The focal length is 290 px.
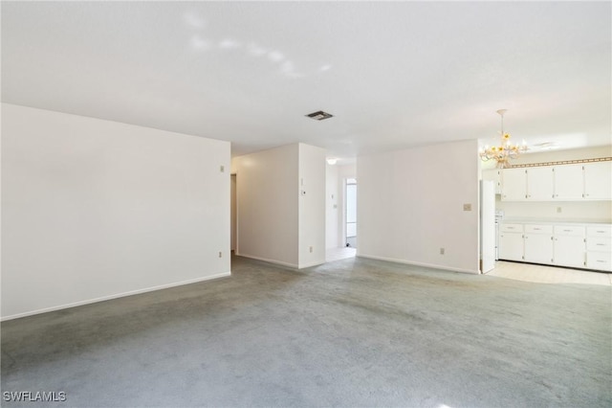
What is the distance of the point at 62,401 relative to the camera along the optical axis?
6.09 feet

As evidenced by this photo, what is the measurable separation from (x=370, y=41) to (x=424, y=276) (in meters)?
4.19

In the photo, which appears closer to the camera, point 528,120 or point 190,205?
point 528,120

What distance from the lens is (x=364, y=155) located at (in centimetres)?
697

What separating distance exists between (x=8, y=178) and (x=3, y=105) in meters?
0.83

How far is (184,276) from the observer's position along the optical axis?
4.75 meters

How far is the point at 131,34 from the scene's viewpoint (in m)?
2.00

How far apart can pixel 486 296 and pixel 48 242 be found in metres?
5.71

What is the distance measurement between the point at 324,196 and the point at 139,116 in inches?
144

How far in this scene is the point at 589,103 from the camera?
3387 millimetres

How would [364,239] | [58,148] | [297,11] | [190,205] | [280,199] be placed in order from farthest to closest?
1. [364,239]
2. [280,199]
3. [190,205]
4. [58,148]
5. [297,11]

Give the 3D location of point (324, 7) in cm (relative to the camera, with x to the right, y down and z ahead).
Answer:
(11, -118, 173)

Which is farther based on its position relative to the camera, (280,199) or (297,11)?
(280,199)

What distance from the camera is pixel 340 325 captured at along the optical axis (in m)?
3.03

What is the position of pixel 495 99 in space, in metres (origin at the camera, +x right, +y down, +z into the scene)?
(2.13, -1.18, 3.22)

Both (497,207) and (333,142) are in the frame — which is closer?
(333,142)

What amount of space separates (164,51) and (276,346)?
261 cm

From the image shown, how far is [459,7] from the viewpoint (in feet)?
5.70

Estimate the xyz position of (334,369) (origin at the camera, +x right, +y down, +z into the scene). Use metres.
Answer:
(0.22, 1.27, 2.21)

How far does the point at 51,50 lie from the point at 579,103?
5314 millimetres

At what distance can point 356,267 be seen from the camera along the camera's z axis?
5809 millimetres

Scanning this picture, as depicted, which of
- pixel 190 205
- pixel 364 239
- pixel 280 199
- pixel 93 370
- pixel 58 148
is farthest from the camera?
pixel 364 239

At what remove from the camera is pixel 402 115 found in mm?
3814
